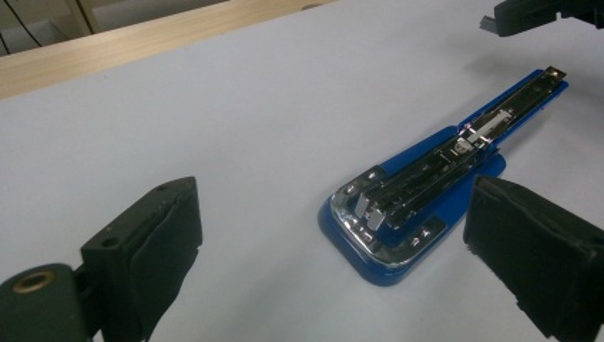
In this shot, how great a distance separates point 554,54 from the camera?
32.9cm

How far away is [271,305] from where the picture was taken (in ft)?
0.49

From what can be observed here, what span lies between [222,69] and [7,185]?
0.538 ft

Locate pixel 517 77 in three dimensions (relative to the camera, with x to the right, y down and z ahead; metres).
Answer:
(0.208, -0.090, 0.296)

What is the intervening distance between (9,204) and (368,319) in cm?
20.2

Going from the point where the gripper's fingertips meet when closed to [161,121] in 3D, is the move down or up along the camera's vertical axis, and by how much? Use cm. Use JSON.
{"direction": "up", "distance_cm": 4.2}

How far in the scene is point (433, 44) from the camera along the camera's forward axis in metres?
0.32

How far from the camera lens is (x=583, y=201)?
20.6 cm

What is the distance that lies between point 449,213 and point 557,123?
16.4cm

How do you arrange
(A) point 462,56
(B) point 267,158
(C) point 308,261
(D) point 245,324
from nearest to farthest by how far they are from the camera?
(D) point 245,324, (C) point 308,261, (B) point 267,158, (A) point 462,56

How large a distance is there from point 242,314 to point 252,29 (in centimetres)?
26.5

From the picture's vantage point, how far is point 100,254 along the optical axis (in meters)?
0.06

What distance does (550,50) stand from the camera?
335mm

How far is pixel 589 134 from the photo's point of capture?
0.25m

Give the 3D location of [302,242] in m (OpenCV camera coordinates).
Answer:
(0.000, 0.040, 0.171)

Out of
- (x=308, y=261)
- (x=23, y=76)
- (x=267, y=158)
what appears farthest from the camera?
(x=23, y=76)

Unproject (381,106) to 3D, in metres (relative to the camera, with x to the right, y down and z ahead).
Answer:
(0.064, -0.053, 0.251)

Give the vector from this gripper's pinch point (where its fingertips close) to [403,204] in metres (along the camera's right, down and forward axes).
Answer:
(0.041, 0.009, 0.039)

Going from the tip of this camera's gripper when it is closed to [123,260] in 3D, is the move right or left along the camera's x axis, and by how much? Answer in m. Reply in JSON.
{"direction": "left", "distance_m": 0.045}

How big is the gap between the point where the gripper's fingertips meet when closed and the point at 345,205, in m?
0.06

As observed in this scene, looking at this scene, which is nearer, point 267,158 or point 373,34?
point 267,158

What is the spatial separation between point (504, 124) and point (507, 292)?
106mm

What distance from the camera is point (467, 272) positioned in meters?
0.17

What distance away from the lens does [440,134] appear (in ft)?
0.71

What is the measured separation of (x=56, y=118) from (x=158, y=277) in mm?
204

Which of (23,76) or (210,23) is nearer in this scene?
(23,76)

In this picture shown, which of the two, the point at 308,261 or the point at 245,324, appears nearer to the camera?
the point at 245,324
